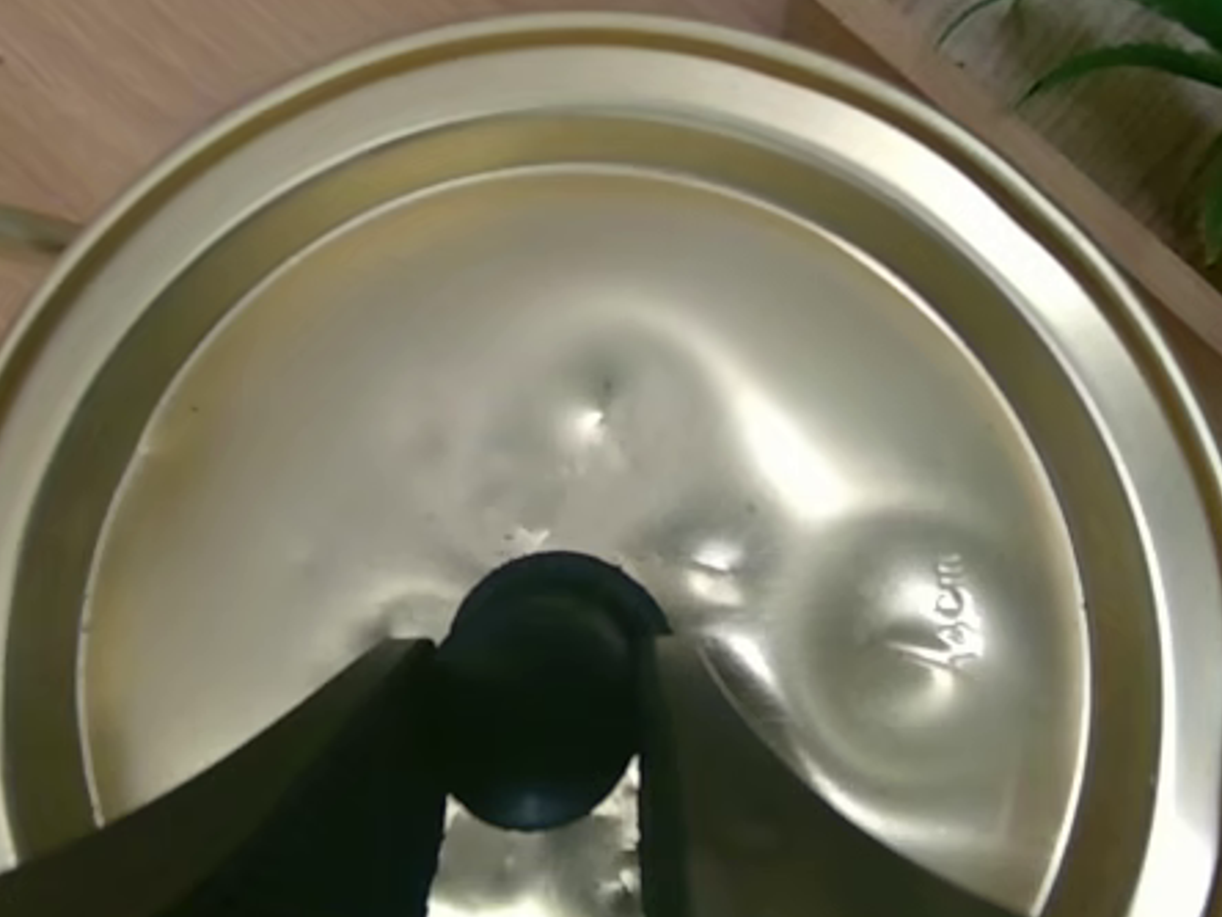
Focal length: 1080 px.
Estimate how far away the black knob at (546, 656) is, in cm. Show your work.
True size ≈ 3.3 cm
Endpoints: (504, 826), (573, 551)
Size in pixels = √((573 − 504)² + (826 − 551)²) = 284 px
Depth = focal length × true size / size in pixels = 1080 × 3.3 / 284 = 12.5 cm
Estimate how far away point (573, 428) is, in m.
0.14
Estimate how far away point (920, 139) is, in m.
0.14
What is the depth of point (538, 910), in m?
0.14
